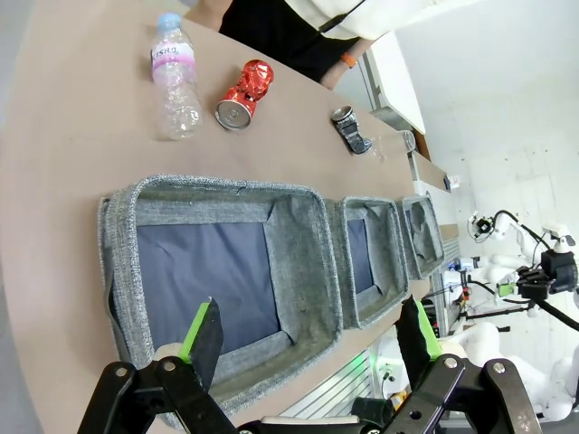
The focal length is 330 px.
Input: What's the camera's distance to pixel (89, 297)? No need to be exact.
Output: 0.3 meters
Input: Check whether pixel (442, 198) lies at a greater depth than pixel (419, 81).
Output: no
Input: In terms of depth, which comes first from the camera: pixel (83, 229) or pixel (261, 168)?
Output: pixel (83, 229)
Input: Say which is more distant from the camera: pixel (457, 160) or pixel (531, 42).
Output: pixel (457, 160)
